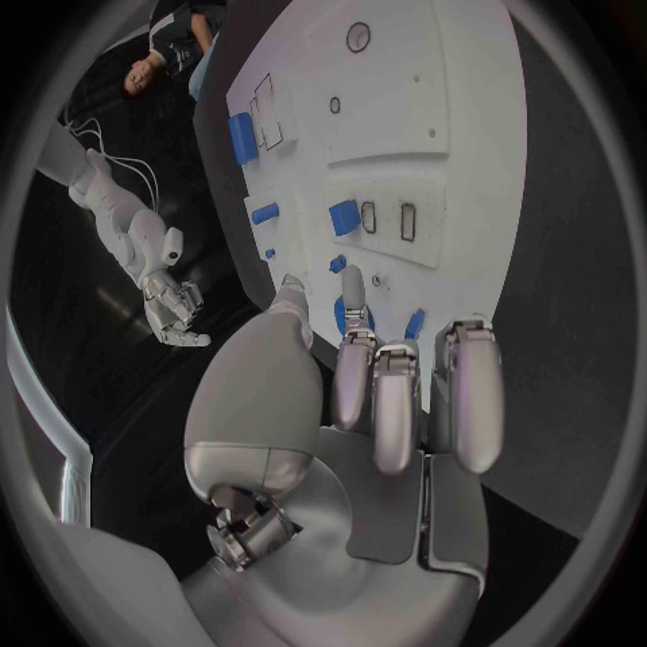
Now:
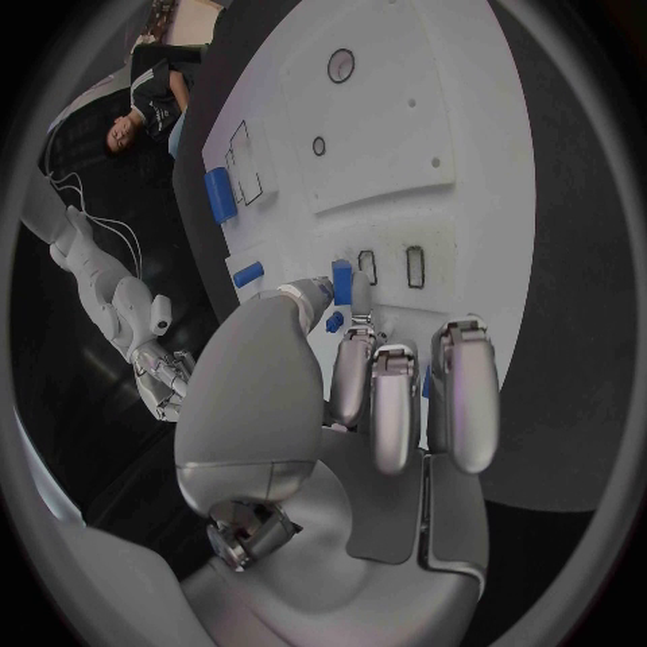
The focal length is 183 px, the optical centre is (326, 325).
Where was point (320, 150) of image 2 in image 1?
[335, 108]
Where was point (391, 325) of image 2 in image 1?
[386, 272]
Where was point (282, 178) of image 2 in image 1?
[301, 129]
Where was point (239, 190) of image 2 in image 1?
[261, 136]
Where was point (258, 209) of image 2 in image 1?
[277, 155]
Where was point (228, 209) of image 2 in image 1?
[250, 152]
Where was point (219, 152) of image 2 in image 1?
[243, 99]
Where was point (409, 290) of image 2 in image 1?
[401, 241]
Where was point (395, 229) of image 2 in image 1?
[393, 186]
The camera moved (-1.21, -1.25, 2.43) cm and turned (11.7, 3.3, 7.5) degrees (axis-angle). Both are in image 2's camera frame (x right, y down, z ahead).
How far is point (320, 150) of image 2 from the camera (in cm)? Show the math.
Same point in image 1: (335, 108)
Lens distortion: too large to triangulate
Depth ≈ 11.5 cm
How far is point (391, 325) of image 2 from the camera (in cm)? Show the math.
Same point in image 1: (386, 272)
Lens distortion: too large to triangulate
Depth ≈ 15.0 cm
